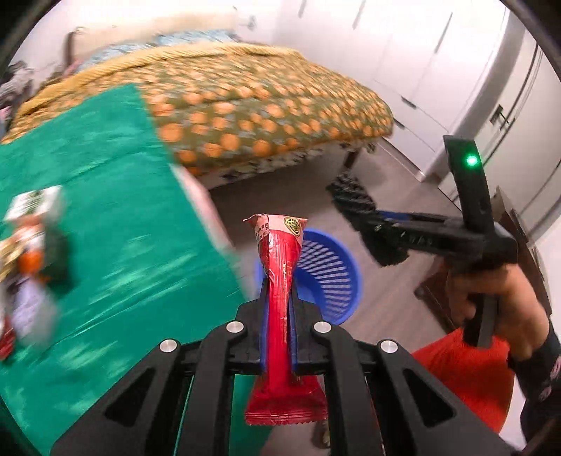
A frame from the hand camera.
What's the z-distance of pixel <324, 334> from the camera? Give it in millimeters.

Pixel <324, 334> sits about 73 mm away.

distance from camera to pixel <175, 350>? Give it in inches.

Around 2.5 in.

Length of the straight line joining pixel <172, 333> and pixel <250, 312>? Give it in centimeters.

approx 10.8 cm

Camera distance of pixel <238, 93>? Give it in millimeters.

It's roughly 491 mm from the lens.

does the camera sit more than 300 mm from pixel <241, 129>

Yes.

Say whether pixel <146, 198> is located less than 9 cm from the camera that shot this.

No.

